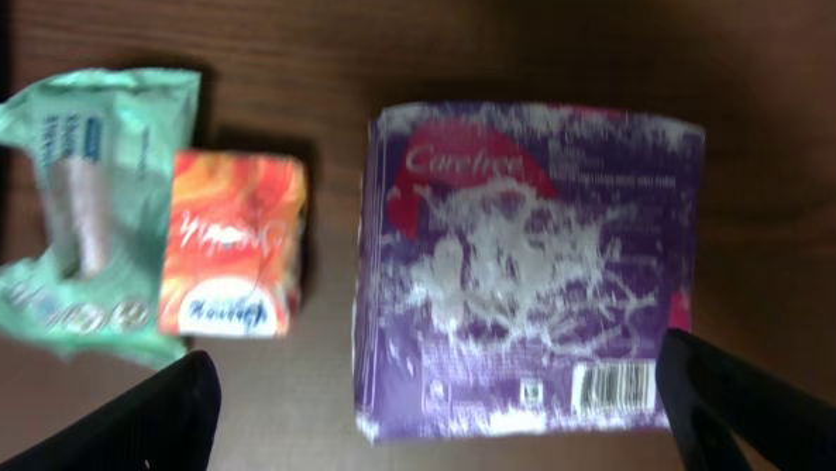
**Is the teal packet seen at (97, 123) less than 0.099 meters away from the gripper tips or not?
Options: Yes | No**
No

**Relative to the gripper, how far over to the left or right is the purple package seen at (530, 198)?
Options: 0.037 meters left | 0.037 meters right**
0.037 meters right

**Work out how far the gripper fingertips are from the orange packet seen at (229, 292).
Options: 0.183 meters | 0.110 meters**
0.110 meters

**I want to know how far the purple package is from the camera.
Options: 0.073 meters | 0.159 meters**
0.159 meters

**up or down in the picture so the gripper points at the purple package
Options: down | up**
up

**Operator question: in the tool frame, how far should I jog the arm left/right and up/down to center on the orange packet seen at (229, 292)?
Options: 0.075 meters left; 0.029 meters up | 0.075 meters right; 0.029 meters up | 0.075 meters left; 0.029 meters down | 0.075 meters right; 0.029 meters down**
0.075 meters left; 0.029 meters down

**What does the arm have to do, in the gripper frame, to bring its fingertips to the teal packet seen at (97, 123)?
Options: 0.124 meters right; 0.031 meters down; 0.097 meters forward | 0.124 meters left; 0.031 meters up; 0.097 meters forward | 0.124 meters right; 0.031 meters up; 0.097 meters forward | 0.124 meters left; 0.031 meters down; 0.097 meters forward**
0.124 meters left; 0.031 meters up; 0.097 meters forward

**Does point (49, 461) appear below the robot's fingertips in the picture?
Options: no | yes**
yes

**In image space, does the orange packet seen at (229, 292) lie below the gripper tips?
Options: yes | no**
no

